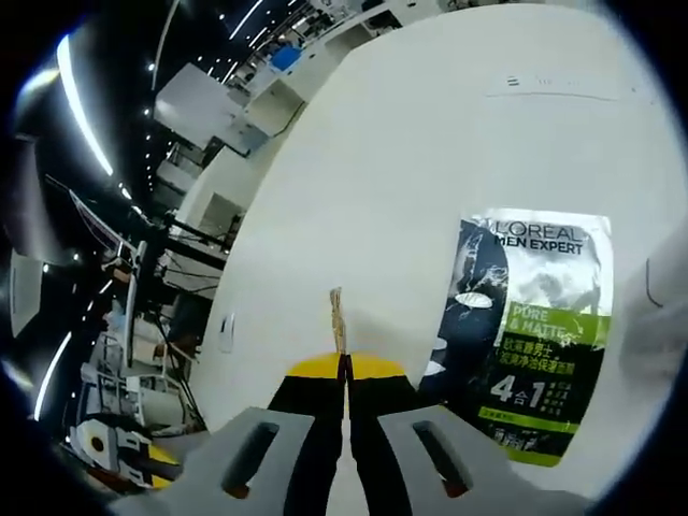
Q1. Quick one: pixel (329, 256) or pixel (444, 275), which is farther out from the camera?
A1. Pixel (329, 256) is the more distant one.

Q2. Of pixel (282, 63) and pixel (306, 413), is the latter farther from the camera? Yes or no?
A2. no

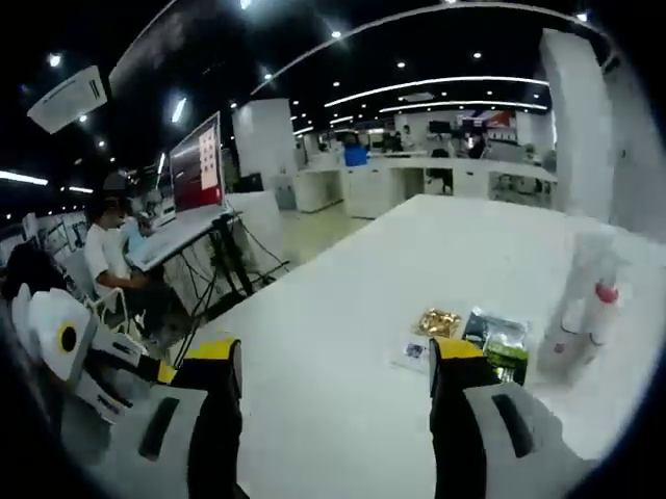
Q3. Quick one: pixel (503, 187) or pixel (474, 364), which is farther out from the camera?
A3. Pixel (503, 187) is the more distant one.

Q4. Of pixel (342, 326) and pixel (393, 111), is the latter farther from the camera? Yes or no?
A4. yes

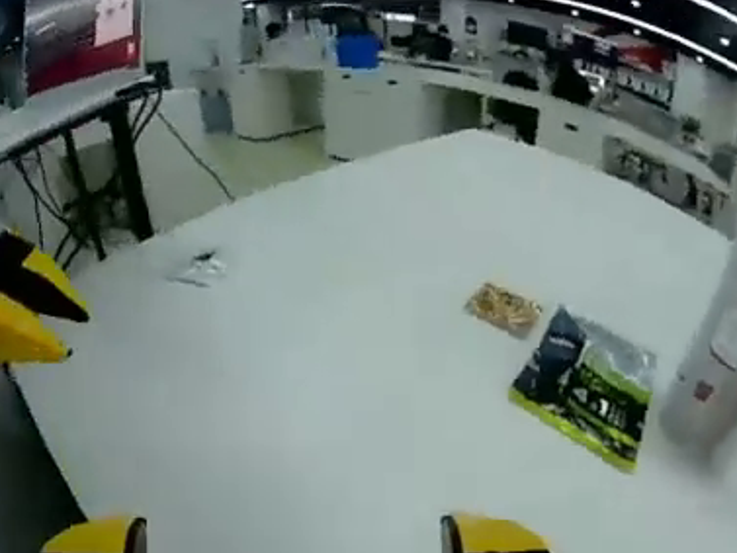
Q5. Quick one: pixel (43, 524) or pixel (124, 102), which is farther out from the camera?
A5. Pixel (124, 102) is the more distant one.

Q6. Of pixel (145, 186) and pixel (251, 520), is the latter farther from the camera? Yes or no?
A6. no

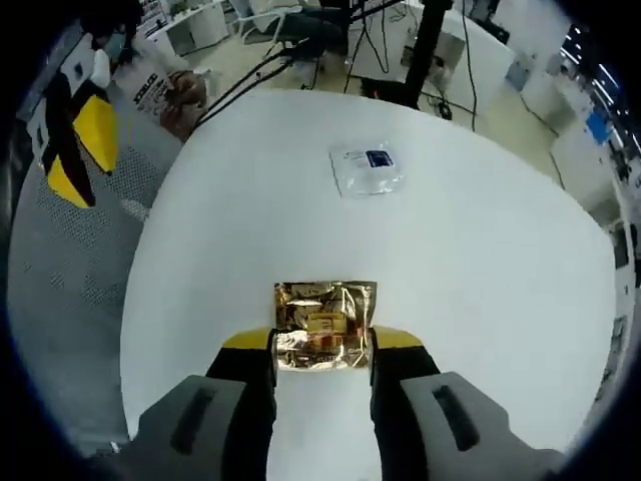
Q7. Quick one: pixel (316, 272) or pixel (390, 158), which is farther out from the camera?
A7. Pixel (390, 158) is the more distant one.

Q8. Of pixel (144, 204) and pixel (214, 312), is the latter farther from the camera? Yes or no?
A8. no

